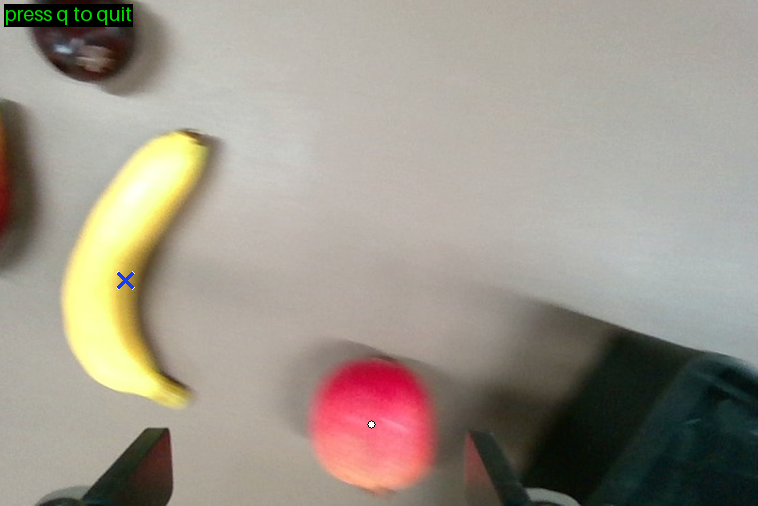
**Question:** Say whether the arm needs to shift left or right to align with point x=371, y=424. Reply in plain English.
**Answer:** Should be right.

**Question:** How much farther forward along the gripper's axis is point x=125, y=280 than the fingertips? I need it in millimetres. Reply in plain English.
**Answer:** Looks like 173mm.

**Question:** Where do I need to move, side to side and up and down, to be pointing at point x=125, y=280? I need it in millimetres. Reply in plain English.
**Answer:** Slide 140mm to the left and 38mm up.

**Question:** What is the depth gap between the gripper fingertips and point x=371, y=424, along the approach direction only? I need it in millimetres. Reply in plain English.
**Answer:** I'd say 116mm.

